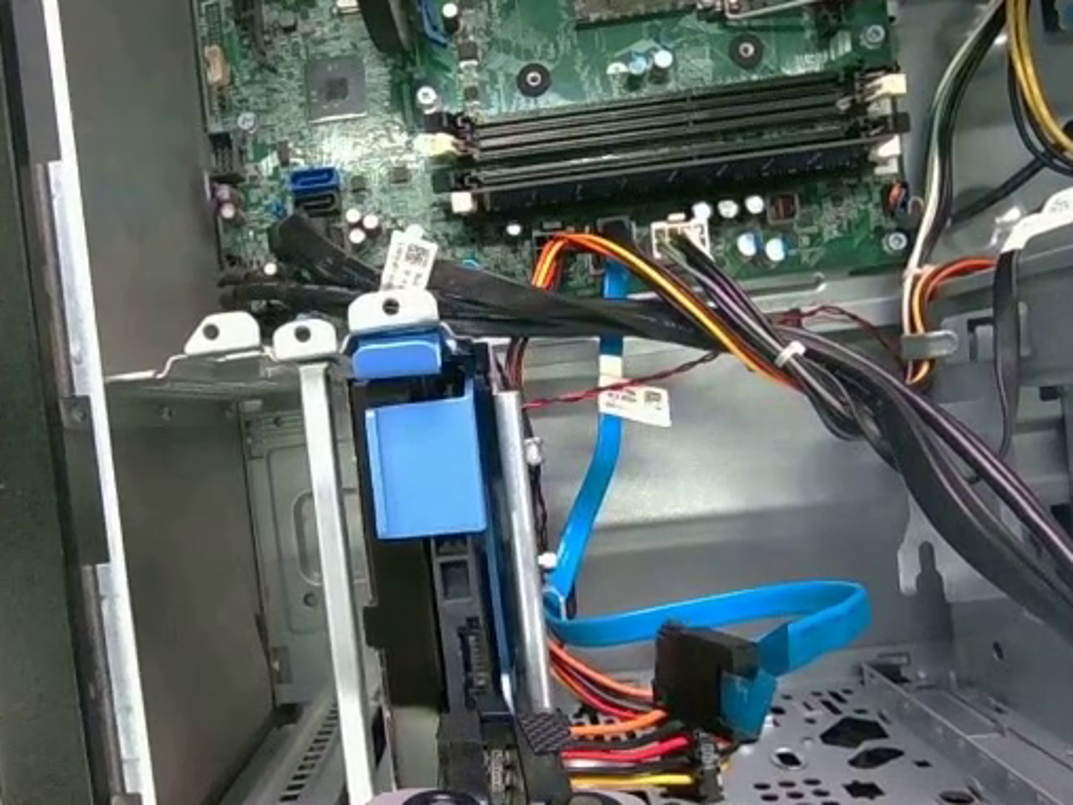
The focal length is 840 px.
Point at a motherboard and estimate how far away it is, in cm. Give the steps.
Location: (480, 81)
Endpoints: (203, 96), (896, 96)
Apparent span = 896 - 203 = 693 px
Real span ≈ 23.9 cm
Depth = focal length × real span / apparent span = 840 × 23.9 / 693 = 29.0 cm
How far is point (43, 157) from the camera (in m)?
0.155
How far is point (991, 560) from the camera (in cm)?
19.0
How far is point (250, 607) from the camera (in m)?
0.300
